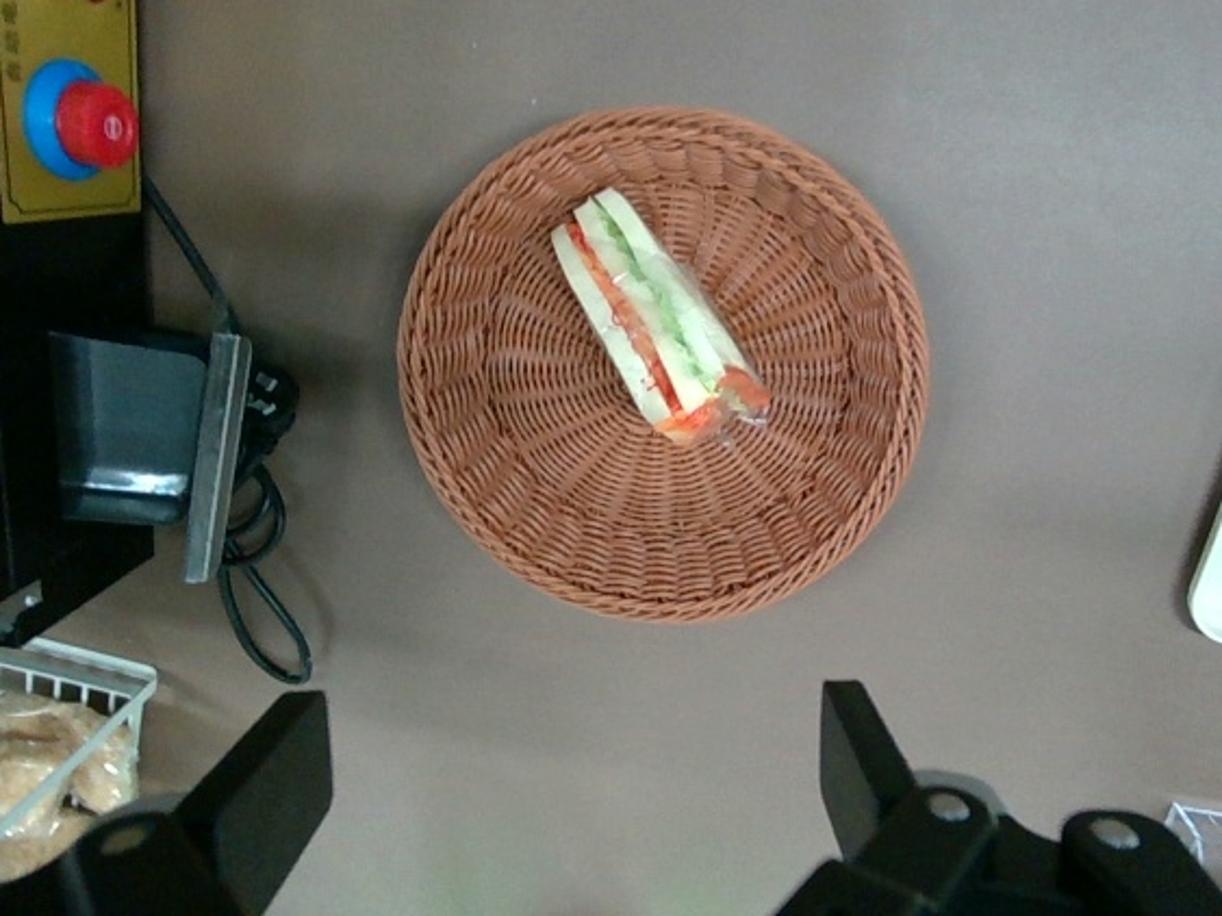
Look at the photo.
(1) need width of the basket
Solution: 29.0 centimeters.
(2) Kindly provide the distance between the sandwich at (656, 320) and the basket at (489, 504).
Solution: 16.9 centimeters.
